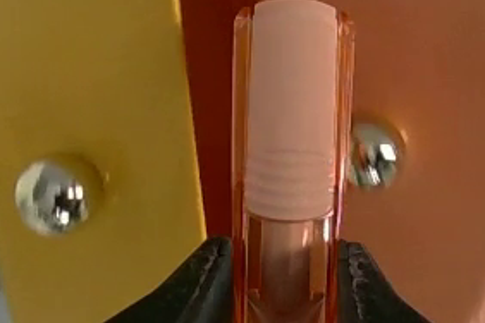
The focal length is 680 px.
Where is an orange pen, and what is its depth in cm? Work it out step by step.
Location: (294, 43)
Edge pixels: (232, 194), (340, 197)
Apparent size = sqrt((340 - 232)**2 + (197 - 194)**2) = 108 px
Physical size ~ 2.2 cm
Depth = focal length * physical size / apparent size = 680 * 2.2 / 108 = 13.9 cm
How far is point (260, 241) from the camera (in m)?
0.14
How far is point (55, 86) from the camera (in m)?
0.18
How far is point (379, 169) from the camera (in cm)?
19.2
